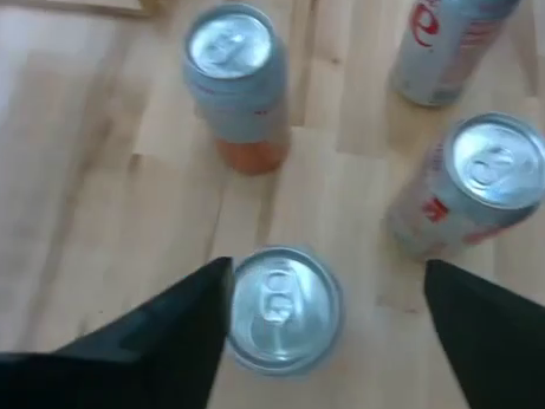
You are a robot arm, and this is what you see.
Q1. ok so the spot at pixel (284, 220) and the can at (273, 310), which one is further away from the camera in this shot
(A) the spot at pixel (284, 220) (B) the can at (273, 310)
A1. A

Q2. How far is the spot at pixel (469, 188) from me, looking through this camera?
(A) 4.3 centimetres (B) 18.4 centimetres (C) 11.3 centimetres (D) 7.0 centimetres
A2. B

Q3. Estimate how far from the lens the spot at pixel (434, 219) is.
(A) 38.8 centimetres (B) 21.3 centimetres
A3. B

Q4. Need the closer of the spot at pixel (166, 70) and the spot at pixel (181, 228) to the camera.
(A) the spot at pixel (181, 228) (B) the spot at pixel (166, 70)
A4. A

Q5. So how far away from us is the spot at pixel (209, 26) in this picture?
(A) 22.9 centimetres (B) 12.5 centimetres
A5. A

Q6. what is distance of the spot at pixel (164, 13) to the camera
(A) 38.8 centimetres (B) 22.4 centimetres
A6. A

